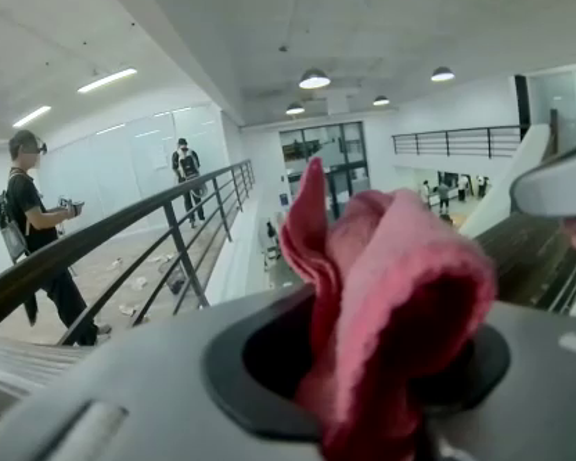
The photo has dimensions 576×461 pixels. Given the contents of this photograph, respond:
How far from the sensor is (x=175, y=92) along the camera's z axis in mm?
3651

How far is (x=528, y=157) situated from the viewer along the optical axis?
1658 millimetres

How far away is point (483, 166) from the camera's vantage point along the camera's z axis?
3.61 meters

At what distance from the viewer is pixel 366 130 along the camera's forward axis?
7153 mm

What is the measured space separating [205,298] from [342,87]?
20.515 feet

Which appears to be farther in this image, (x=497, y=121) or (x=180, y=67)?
(x=497, y=121)

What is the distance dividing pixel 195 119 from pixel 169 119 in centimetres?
57.1

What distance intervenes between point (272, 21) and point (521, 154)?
16.145 ft

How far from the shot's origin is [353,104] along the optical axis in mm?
6568

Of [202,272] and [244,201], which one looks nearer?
[202,272]

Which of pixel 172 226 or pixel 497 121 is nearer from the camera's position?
pixel 172 226

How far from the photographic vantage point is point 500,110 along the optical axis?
102.56 inches

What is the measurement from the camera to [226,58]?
3.16m

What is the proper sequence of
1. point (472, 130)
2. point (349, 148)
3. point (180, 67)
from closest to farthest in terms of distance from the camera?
point (180, 67) < point (472, 130) < point (349, 148)

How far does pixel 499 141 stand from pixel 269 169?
23.363ft

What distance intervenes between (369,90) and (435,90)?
264.5 cm

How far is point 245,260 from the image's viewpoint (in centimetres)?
218.1

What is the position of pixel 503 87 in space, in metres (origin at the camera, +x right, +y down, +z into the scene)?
(4.771, -3.041, 2.283)

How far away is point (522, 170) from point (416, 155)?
16.456 ft

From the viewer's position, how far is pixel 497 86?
7.840 ft

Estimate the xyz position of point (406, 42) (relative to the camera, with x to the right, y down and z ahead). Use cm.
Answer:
(269.9, -459.3, 315.4)

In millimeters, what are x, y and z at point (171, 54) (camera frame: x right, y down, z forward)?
(-1158, -1435, 1393)

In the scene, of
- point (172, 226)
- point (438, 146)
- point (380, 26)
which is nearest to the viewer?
point (172, 226)
